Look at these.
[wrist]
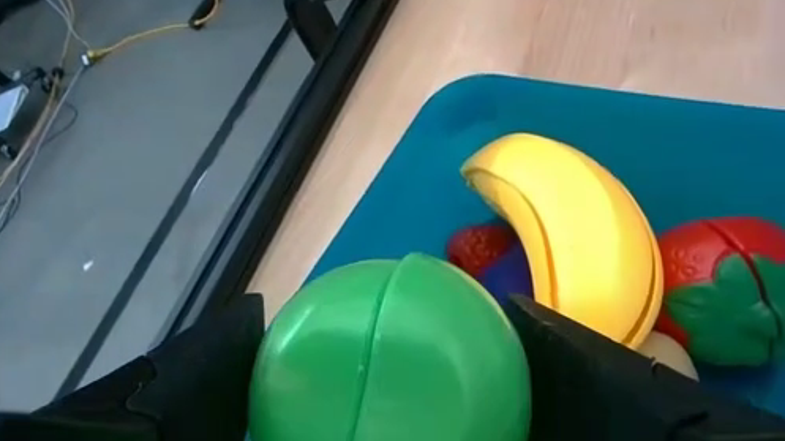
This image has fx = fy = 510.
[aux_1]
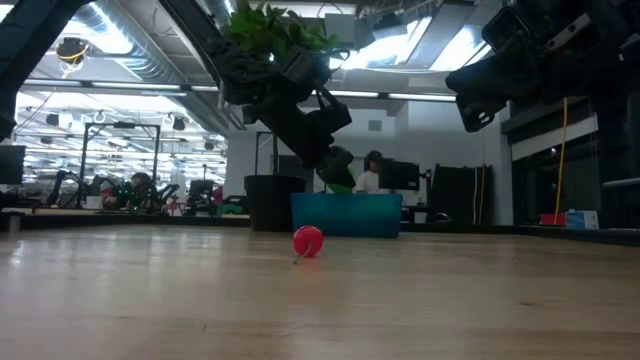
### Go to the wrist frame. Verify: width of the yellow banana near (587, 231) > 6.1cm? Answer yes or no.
No.

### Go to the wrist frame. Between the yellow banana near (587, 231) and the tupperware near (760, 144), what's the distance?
4.7cm.

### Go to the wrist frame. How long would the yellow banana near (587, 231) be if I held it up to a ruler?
7.5cm.

